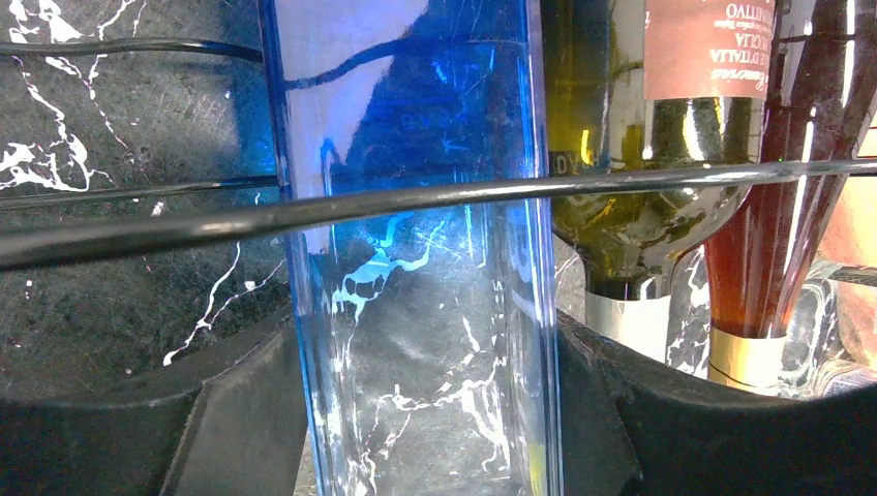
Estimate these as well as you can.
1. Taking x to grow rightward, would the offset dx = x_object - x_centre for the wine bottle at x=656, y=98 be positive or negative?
positive
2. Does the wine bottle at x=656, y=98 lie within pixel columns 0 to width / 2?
no
